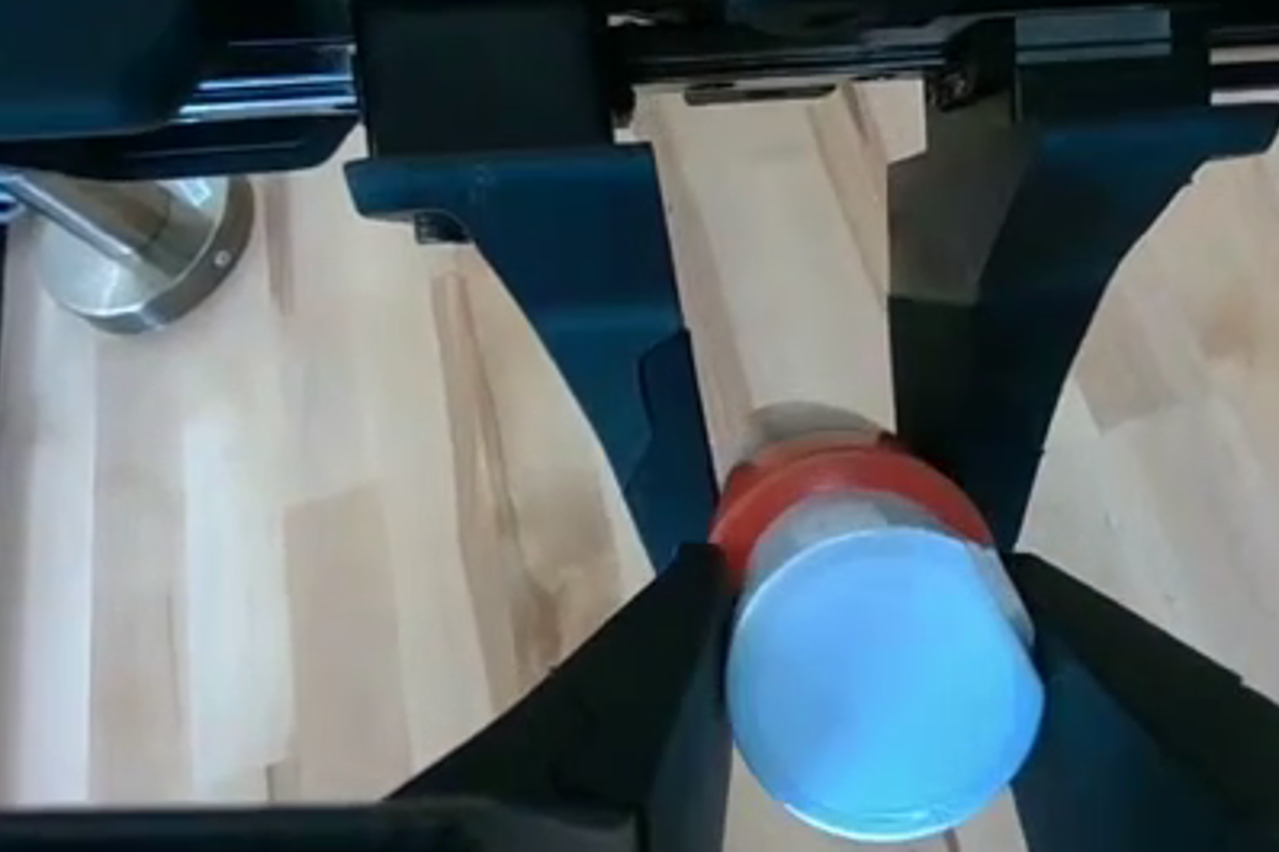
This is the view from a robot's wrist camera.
How wide should I open the fingers to get around the white cap at [882, 673], in mm? Roughly is fine. Format: JSON
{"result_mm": 27}
